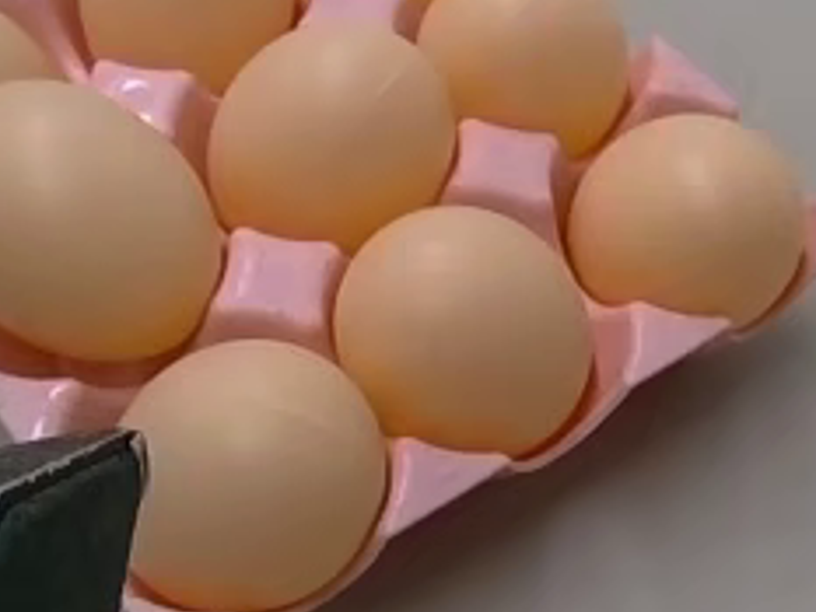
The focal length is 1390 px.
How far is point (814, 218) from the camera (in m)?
0.235
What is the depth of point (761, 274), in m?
0.222
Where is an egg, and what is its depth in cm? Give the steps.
Position in the image: (267, 459)
Edge pixels: (251, 340), (263, 609)
Span in pixels = sqrt((263 - 251)^2 + (609 - 340)^2) = 269 px
Physical span: about 3.8 cm
Depth = focal length * physical span / span in pixels = 1390 * 3.8 / 269 = 19.6 cm
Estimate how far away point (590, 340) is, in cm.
21.4
